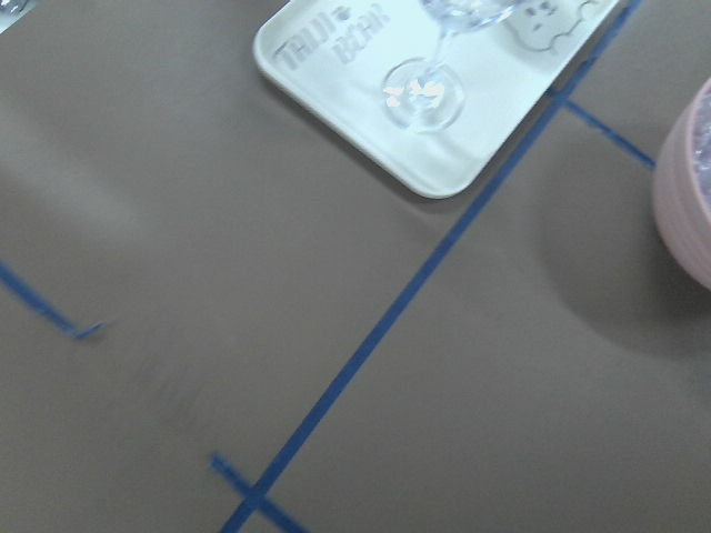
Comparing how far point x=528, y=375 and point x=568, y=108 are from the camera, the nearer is point x=528, y=375.
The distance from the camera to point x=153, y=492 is 341 mm.
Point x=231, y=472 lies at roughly 349 mm from the camera.
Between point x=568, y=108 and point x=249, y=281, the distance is 318 mm.
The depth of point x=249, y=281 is 387 mm.
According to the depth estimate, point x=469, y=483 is 362 mm from the camera.
